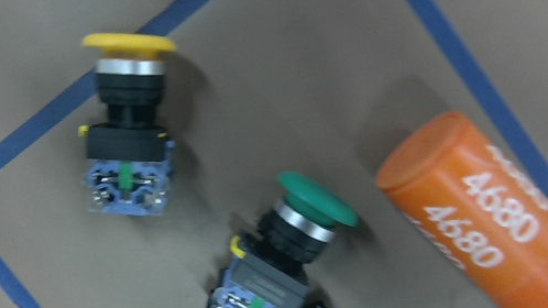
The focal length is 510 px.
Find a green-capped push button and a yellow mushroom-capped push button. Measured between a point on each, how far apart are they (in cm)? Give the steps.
Green-capped push button: pixel (310, 199), depth ≈ 20.9 cm
Yellow mushroom-capped push button: pixel (114, 45), depth ≈ 20.6 cm
Difference across the image ≈ 10.1 cm
Depth difference = 20.9 - 20.6 = 0.3 cm
Total distance = sqrt(difference across the image^2 + depth difference^2) = sqrt(10.1^2 + 0.3^2) = 10.1 cm
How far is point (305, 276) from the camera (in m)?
0.23
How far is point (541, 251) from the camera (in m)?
0.20
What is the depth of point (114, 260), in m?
0.25
